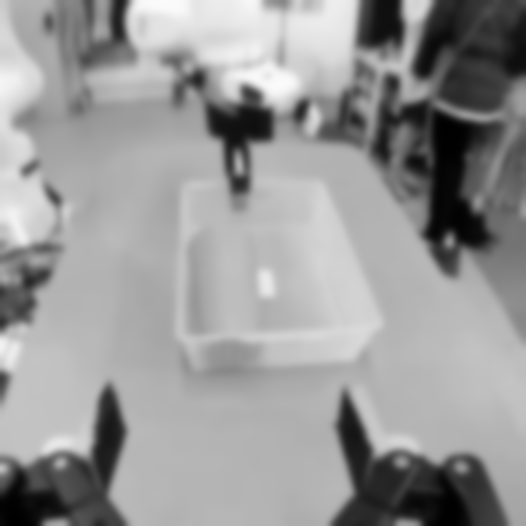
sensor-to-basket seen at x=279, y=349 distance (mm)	414
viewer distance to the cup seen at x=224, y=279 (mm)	440
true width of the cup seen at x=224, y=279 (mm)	75
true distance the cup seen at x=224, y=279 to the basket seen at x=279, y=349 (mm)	96
